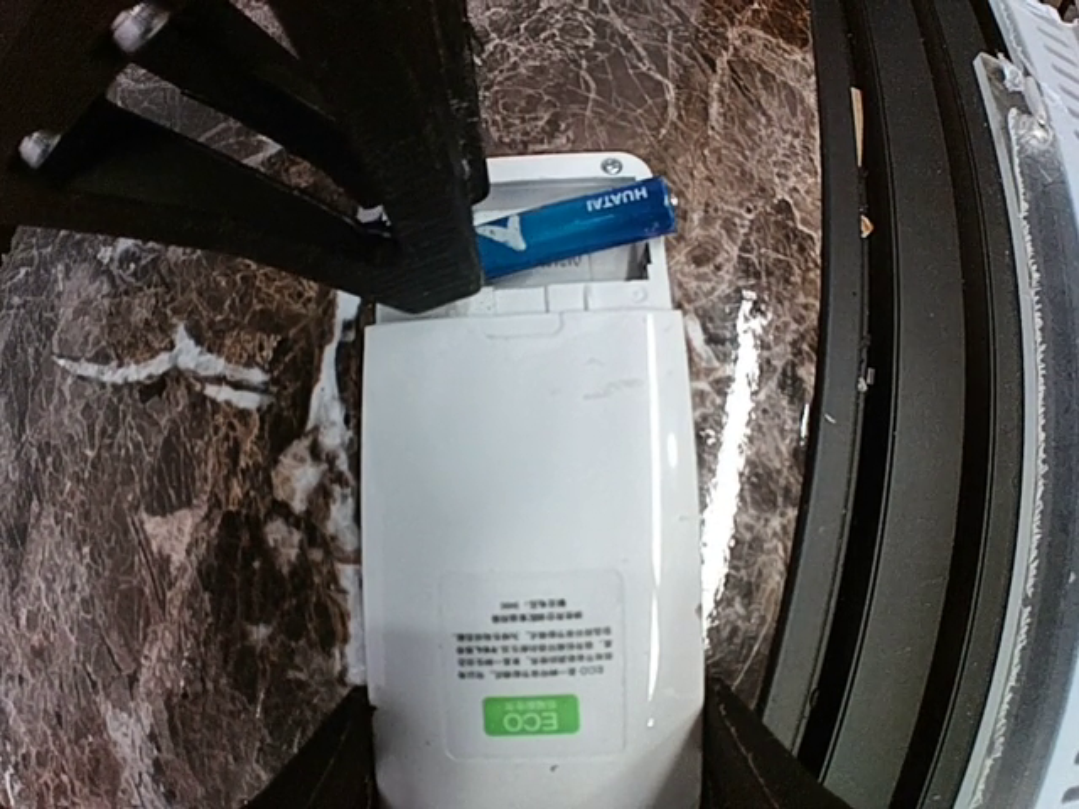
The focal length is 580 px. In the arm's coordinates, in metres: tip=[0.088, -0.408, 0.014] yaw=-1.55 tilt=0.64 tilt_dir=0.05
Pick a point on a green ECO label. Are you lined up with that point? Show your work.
Green ECO label: pixel (508, 715)
Spot straight below the gripper: (539, 712)
Offset right in the picture ≈ -0.004 m
Offset up in the picture ≈ 0.004 m
Picture right, in the arm's axes = (cos(yaw), sin(yaw)) = (cos(-1.55), sin(-1.55)) = (0.021, -1.000)
Picture up, in the arm's axes = (-sin(yaw), cos(yaw)) = (1.000, 0.021)
Move = offset right * picture right + offset up * picture up = -0.004 * (0.021, -1.000) + 0.004 * (1.000, 0.021) = (0.004, 0.004) m
Goal = tip + move = (0.088, -0.408) + (0.004, 0.004) = (0.092, -0.404) m
Length of the move = sqrt(0.004^2 + 0.004^2) = 0.006 m
Lined up (within 0.02 m)? 0.006 < 0.02, so yes
